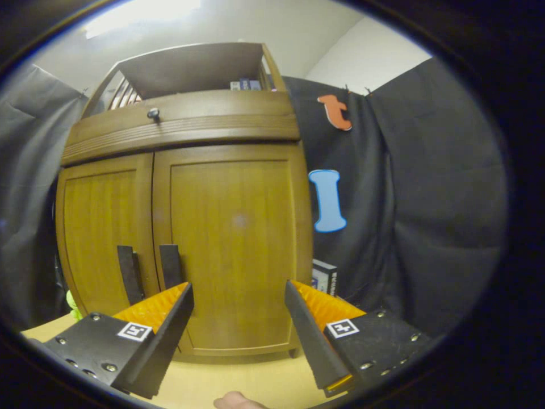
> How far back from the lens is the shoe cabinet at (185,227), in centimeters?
27.0 centimeters.
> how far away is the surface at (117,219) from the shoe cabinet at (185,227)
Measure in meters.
0.142 meters.
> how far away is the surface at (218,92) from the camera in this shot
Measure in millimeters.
296 millimeters.
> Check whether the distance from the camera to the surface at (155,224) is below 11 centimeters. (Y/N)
N.
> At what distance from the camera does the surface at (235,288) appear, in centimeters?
28.6 centimeters.
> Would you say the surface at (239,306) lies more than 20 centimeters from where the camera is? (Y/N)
Y.
